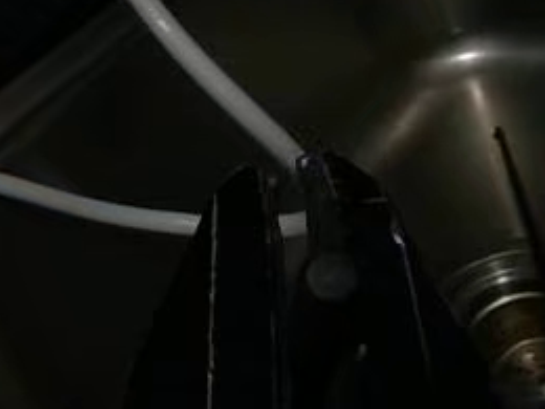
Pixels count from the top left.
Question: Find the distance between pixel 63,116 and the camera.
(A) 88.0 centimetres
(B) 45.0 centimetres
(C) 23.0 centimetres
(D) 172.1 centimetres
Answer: B

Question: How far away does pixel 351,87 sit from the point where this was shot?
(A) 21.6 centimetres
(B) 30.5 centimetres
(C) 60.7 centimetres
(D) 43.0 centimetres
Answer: C

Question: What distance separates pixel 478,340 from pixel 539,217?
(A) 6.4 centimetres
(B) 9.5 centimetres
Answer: B

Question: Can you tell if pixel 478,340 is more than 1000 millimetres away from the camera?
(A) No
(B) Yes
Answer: A

